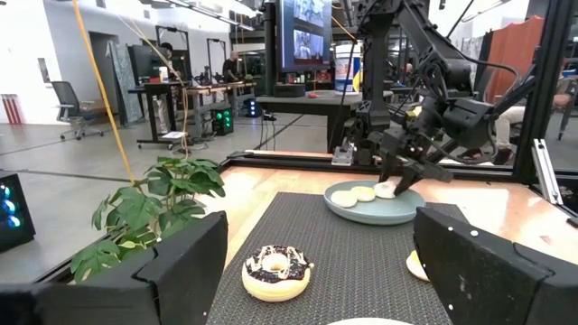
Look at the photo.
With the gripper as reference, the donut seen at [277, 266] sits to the left.
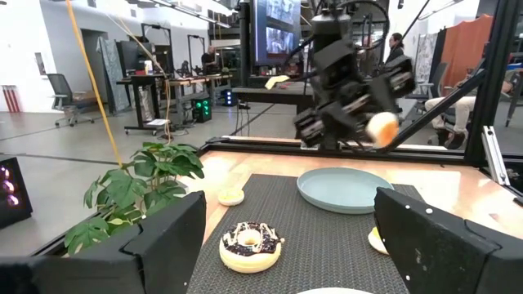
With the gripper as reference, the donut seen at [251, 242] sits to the left.
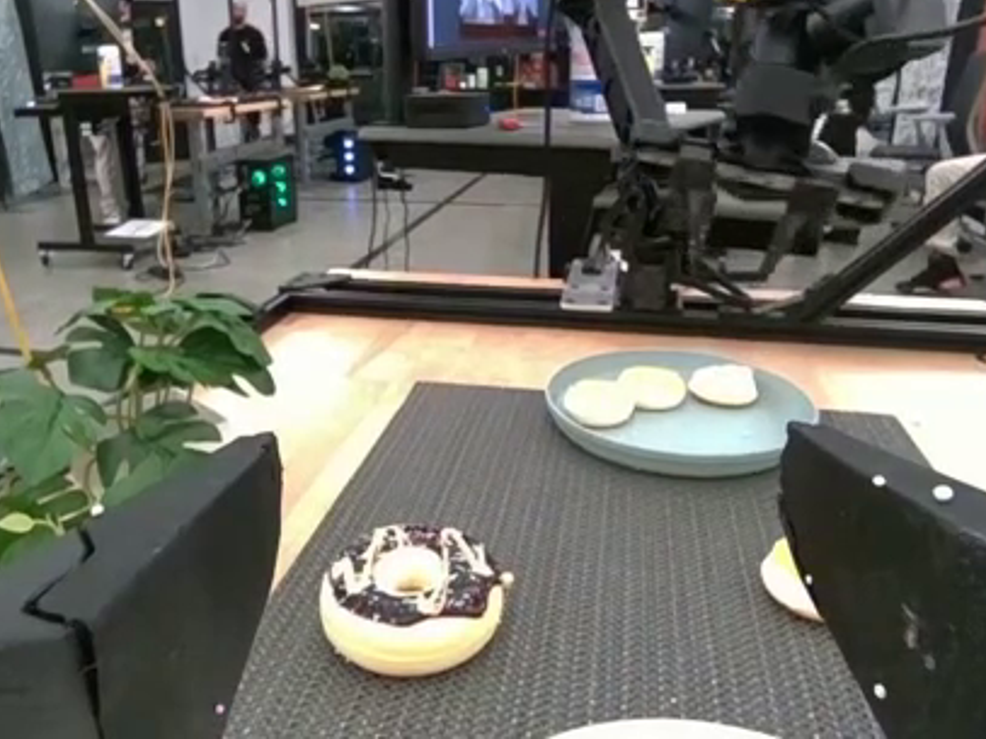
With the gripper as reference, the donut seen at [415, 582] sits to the left.
